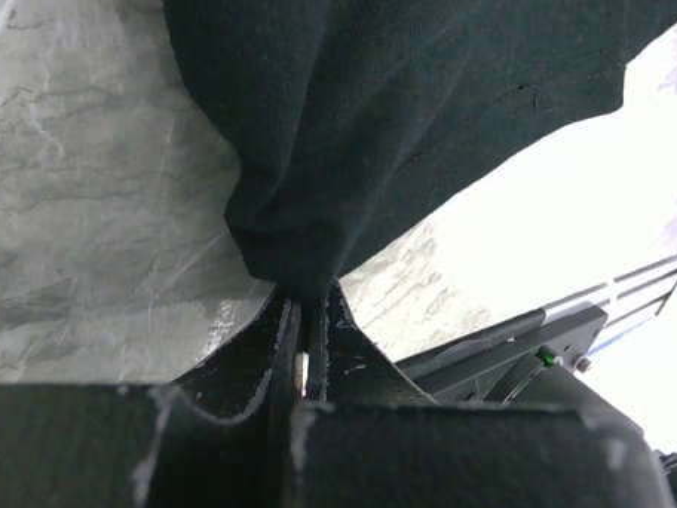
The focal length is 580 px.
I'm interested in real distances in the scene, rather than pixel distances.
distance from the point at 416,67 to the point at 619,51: 3.6 inches
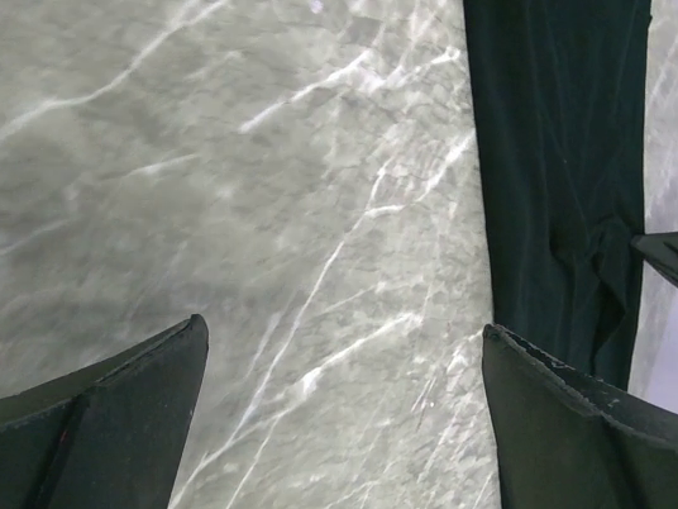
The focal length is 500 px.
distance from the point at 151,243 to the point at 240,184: 1.8 inches
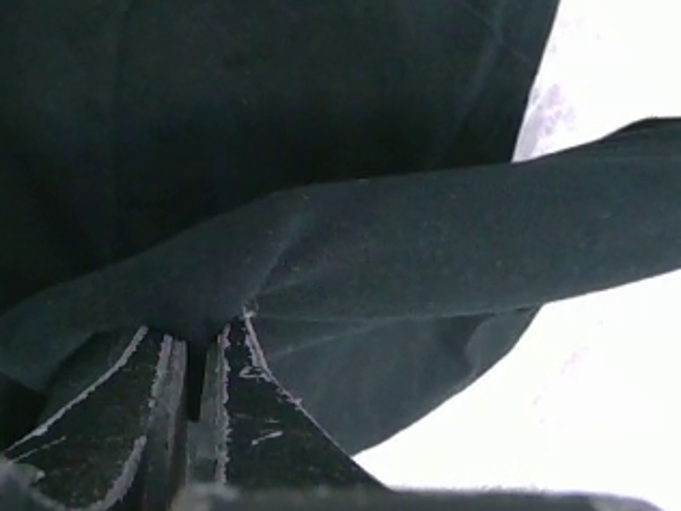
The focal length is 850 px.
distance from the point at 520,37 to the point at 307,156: 5.1 inches
